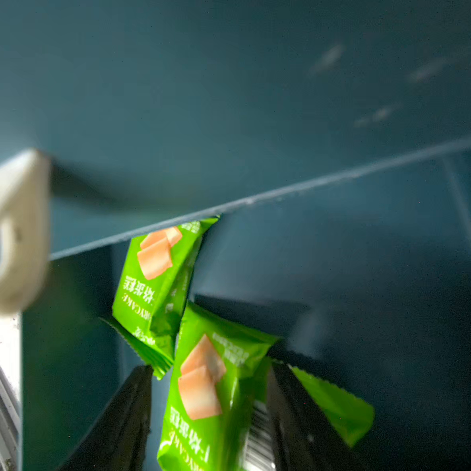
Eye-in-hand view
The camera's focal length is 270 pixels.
Input: Where is the green cookie packet left-right relative to the gripper fingers, and how far (centimetres)?
Output: Left: 0.1 centimetres
Input: For the green cookie packet, give the up-or-down offset from the gripper's boresight in the wrist image. Use centimetres.
Output: Down: 0.5 centimetres
